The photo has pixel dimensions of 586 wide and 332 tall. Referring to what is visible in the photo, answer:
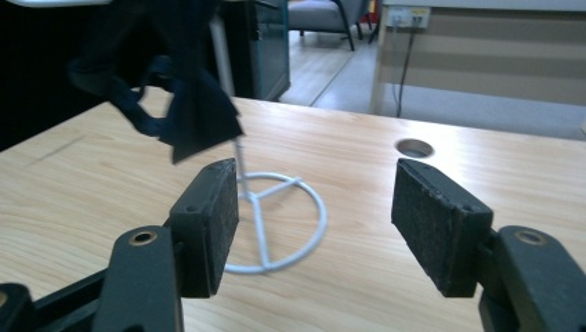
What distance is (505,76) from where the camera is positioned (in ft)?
4.253

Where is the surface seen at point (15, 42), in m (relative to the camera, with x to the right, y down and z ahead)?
(-0.849, -0.379, 0.919)

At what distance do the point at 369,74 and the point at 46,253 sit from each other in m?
2.540

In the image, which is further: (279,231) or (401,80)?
(401,80)

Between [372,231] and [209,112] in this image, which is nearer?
[209,112]

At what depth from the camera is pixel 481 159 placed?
0.379 meters

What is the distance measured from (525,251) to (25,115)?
130.6cm

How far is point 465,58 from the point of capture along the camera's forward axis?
130.3cm

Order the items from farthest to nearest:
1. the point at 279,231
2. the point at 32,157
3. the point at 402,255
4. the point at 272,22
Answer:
the point at 272,22, the point at 32,157, the point at 279,231, the point at 402,255

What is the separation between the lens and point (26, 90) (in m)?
0.963

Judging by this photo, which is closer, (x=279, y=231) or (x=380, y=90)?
(x=279, y=231)

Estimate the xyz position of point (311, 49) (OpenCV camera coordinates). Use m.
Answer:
(0.208, -1.250, 3.217)

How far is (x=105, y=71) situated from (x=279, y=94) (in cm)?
191.9

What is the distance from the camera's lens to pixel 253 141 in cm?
42.7

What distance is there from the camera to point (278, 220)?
302 millimetres

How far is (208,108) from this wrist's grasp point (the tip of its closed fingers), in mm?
91

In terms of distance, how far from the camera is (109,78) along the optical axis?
0.582 ft

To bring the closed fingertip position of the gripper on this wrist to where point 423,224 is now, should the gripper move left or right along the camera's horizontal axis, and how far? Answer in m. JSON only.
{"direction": "right", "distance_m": 0.028}

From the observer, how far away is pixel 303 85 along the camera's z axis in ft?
7.731

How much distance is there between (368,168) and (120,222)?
0.282 metres

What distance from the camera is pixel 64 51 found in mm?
1051

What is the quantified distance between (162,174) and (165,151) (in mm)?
55

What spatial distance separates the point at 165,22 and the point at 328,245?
216 millimetres

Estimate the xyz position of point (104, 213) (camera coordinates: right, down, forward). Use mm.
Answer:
(-199, 51, 317)

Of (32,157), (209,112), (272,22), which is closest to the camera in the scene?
(209,112)

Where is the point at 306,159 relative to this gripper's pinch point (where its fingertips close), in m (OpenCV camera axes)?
(0.009, -0.014, 0.276)

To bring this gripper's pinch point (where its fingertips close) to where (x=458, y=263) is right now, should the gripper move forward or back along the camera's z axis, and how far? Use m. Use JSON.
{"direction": "back", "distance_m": 0.040}
